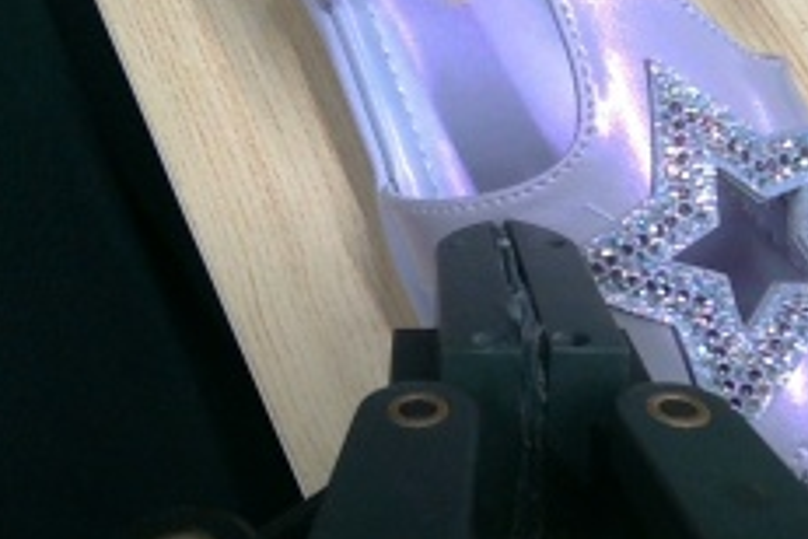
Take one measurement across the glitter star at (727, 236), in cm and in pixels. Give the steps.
Actual span: about 4.0 cm
Edge pixels: (651, 84), (793, 369)
Apparent span = sqrt((793 - 651)^2 + (369 - 84)^2) = 318 px
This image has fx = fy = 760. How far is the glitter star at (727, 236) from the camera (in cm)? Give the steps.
Depth = focal length * actual span / apparent span = 760 * 4.0 / 318 = 9.6 cm
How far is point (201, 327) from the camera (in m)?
0.204
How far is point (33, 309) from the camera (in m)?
0.206
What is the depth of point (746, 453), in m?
0.064
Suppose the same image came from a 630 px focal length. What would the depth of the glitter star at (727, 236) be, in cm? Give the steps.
Depth = focal length * actual span / apparent span = 630 * 4.0 / 318 = 7.9 cm
